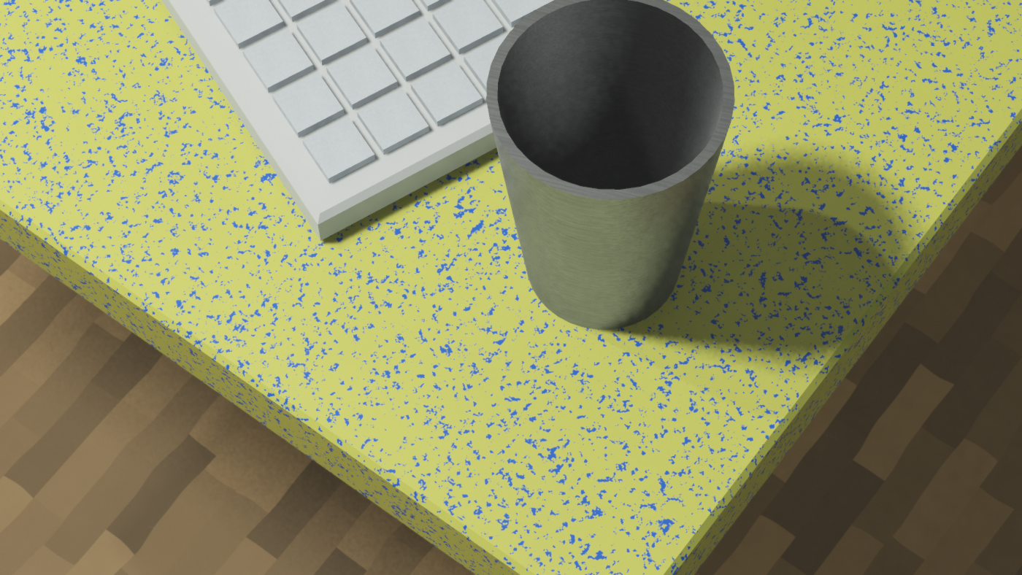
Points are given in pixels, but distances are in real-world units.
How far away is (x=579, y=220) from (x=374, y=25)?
137mm

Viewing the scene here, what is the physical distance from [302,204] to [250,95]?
0.041 metres

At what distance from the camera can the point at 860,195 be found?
0.739 metres

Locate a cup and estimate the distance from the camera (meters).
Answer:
(608, 131), 0.708 meters

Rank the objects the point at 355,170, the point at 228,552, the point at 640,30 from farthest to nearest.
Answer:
the point at 228,552, the point at 355,170, the point at 640,30

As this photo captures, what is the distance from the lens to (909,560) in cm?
140.4

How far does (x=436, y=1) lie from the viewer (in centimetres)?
75.4

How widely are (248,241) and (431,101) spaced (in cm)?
7.0

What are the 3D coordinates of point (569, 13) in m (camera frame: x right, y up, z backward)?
(0.016, 0.075, -0.662)

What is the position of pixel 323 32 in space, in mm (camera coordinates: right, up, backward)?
(-58, 79, -749)

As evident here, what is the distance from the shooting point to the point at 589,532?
68.8 cm

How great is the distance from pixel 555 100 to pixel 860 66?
0.399 ft

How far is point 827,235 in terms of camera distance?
732 millimetres

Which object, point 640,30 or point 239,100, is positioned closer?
point 640,30

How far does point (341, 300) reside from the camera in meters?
0.724

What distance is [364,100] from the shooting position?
0.739 m

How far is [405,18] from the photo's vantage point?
2.466 feet
